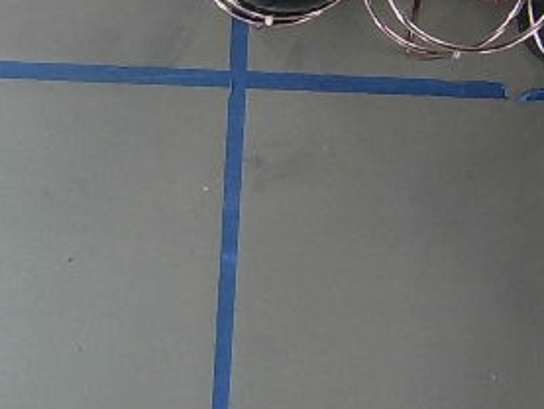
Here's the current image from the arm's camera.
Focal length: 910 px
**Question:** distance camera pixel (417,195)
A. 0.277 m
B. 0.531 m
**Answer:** B

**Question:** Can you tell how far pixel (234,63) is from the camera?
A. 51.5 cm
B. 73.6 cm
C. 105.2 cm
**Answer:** A

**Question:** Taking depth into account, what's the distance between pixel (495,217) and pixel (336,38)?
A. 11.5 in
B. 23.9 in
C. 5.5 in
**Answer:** C

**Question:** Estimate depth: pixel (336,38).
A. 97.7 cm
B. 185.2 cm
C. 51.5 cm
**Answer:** C

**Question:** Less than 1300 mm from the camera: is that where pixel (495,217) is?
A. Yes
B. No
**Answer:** A

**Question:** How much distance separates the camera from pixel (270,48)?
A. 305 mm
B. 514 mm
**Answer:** B

